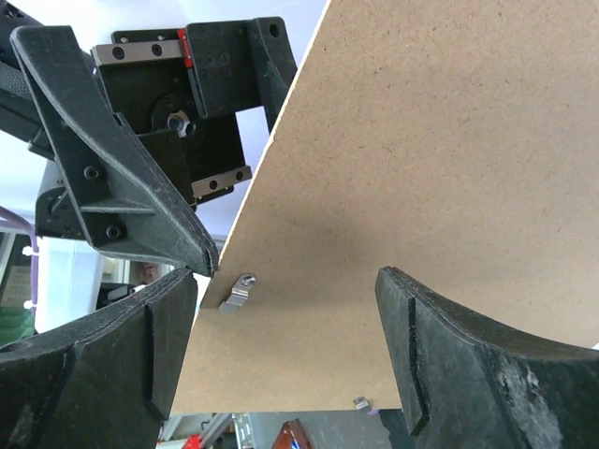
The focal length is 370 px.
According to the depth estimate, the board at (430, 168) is 5.7 in from the camera.
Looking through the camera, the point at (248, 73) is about 8.7 in away.
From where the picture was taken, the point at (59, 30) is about 5.8 in away.
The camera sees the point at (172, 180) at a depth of 7.9 in.
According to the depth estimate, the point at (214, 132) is 9.1 in from the camera.
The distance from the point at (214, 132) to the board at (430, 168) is 5.6 in.
